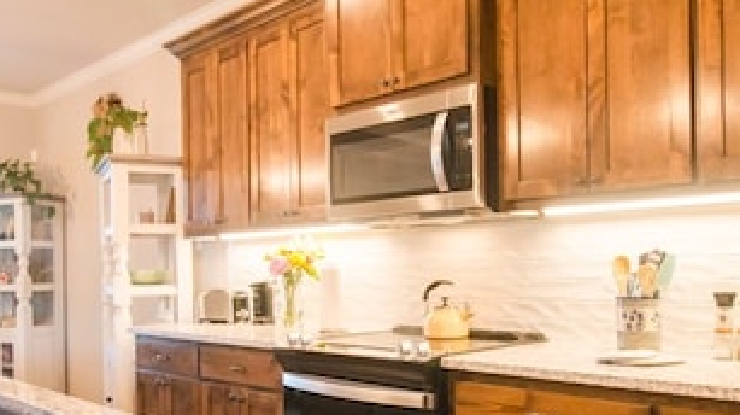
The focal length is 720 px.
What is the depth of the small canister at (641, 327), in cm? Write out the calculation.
Endpoints: (639, 296), (639, 351)
Actual size: about 17.8 cm
Apparent size = 351 - 296 = 55 px
Distance = focal length * actual size / apparent size = 720 * 17.8 / 55 = 233.0 cm
